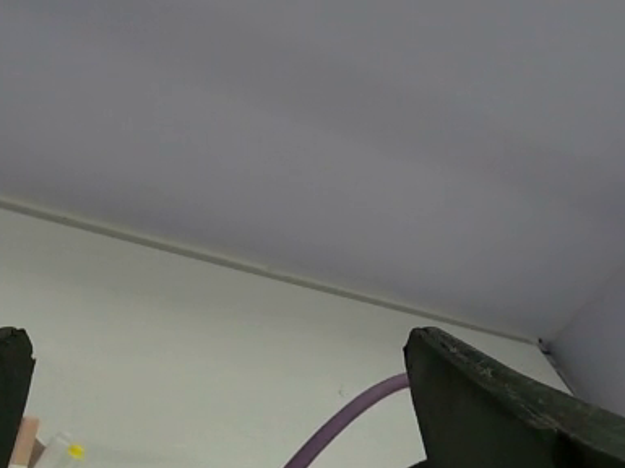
the point at <273, 394>/the point at <622, 202> closer to camera - The point at <273, 394>.
the point at <356, 437>/the point at <544, 4> closer to camera - The point at <356, 437>.
direct distance the point at <356, 437>–the point at <544, 4> - 527 millimetres.
depth to the point at <151, 359> - 607 millimetres.
